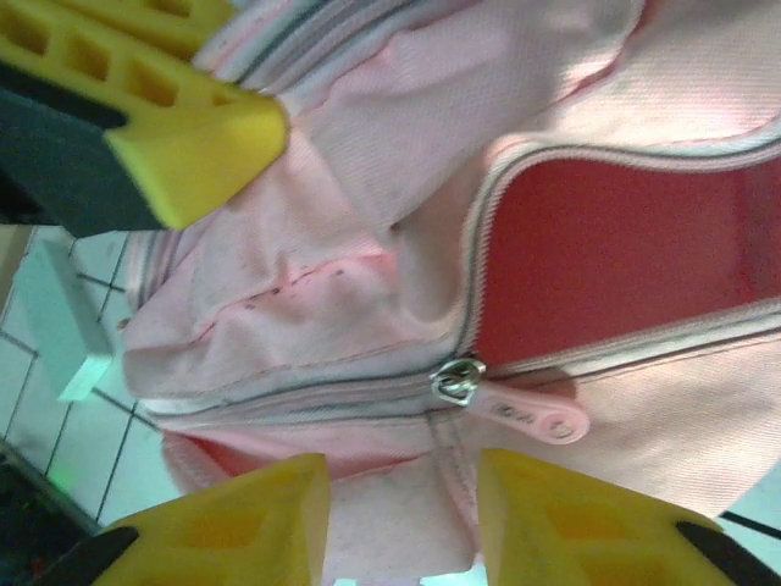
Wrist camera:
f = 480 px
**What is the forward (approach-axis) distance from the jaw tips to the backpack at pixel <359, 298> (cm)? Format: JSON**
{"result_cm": 4.1}

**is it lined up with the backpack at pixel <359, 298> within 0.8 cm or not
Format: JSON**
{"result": false}

